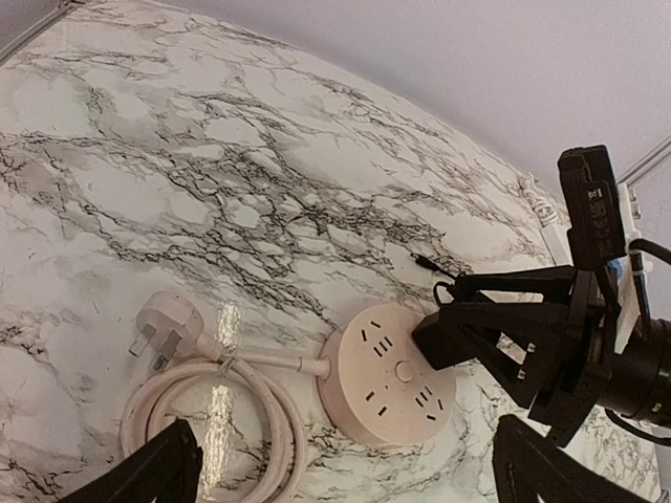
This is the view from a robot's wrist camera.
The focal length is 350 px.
Would lining up on the plug @ (171, 325) mean heading right? Format: JSON -> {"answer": false}
How far off is the round socket block from the hand's fingertips (meters)? Format: JSON -> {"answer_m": 0.125}
What's the z-distance of the plug @ (171, 325) from the camera (meters)? Format: JSON -> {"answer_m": 0.171}
